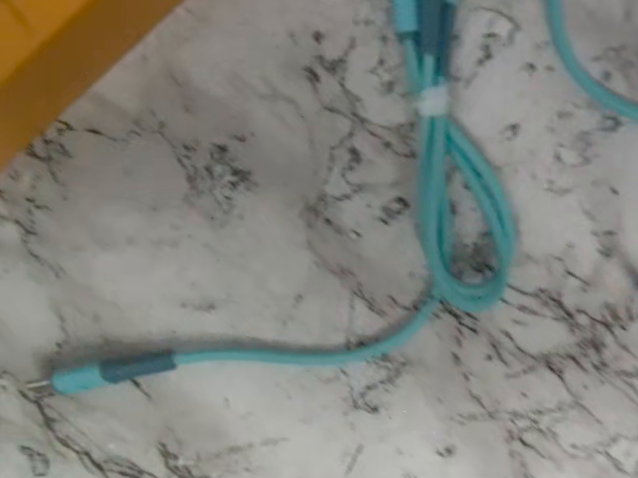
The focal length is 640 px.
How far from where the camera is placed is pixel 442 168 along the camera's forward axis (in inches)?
6.97

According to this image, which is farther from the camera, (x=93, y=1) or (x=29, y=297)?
(x=29, y=297)

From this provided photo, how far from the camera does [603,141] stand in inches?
7.19

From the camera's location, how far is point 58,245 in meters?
0.188

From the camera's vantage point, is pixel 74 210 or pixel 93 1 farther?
pixel 74 210

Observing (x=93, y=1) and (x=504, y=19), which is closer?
(x=93, y=1)

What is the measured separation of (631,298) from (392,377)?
0.074 metres

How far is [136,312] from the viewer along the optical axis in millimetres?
187

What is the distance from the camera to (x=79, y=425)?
0.611ft

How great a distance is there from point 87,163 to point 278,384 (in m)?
0.078

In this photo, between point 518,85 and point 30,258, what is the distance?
145 millimetres

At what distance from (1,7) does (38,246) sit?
5.8 cm

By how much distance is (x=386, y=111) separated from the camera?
186 mm

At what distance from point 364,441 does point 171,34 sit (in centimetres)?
12.0

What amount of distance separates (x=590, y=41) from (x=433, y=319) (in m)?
0.088

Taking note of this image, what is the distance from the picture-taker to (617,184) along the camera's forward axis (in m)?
0.182

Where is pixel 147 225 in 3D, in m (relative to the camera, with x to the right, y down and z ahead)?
(-0.047, -0.002, 0.188)

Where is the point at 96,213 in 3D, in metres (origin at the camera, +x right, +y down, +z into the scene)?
(-0.061, -0.005, 0.188)

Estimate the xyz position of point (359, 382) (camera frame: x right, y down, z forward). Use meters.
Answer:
(0.013, 0.040, 0.183)

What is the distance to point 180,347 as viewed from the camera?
0.610ft

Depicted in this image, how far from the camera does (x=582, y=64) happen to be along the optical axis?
18.4cm
